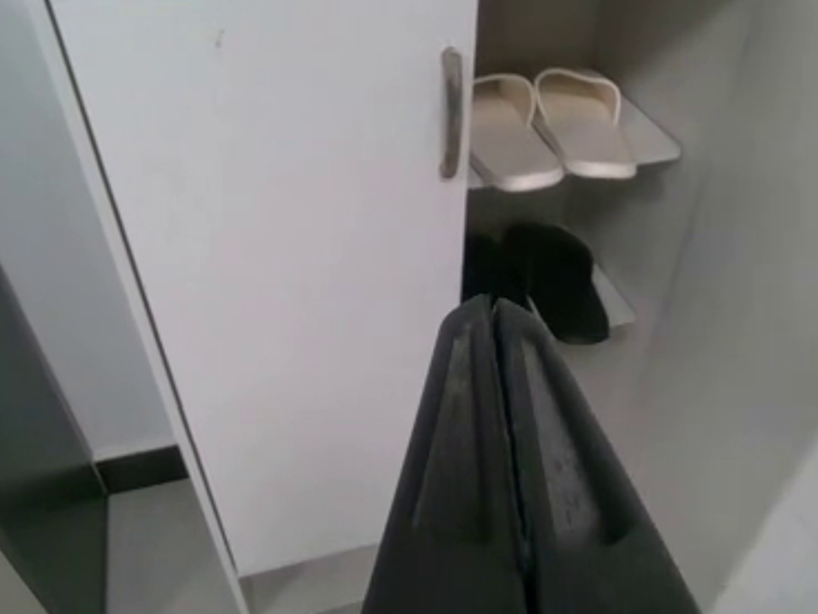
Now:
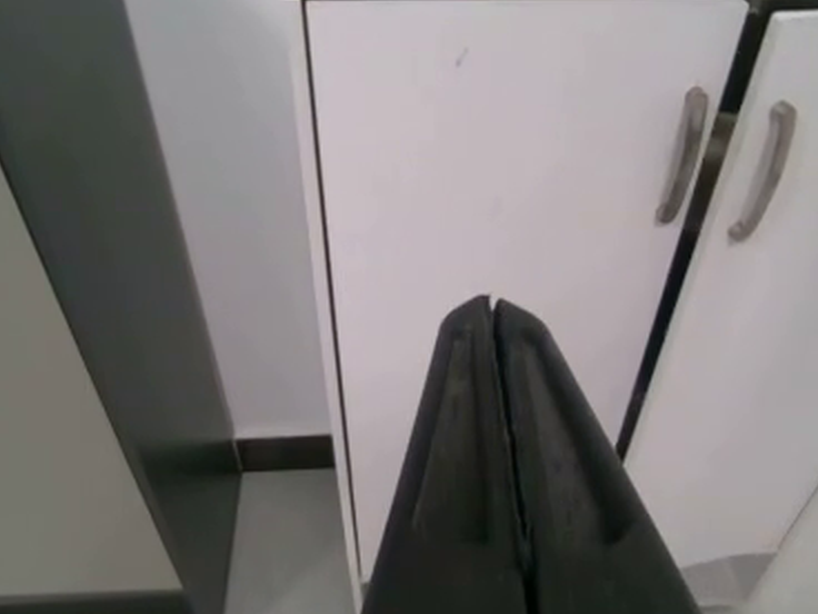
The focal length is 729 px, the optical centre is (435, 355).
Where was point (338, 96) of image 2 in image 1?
[103, 88]
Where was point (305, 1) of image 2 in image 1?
out of view
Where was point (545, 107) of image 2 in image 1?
[312, 80]
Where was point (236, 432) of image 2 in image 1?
[94, 454]
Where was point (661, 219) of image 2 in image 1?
[445, 174]
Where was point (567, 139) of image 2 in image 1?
[340, 108]
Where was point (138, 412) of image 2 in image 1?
out of view
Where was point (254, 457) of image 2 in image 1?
[117, 477]
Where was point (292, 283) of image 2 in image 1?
[124, 294]
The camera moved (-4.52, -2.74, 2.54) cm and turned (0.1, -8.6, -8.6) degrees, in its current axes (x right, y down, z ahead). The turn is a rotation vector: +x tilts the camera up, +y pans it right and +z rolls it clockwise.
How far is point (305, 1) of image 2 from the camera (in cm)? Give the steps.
In image 1: out of view, so can't triangulate
Depth by eye ~ 36.2 cm
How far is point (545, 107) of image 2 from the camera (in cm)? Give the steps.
In image 1: (312, 80)
Lens distortion: small
With the camera's turn undone = (312, 80) rotated by (-0.1, 8.6, 8.6) degrees = (464, 77)
Disparity in x = 464 - 545 = -81 px
Pixels from centre = 464 - 435 = 29 px
Depth = (focal length * move right - pixels from centre * move ahead) / disparity = (729 * (-4.52) - 29 * 2.54) / (-81) = (-3295.08 - 73.66) / (-81) = -3368.74 / (-81) = 41.6 cm
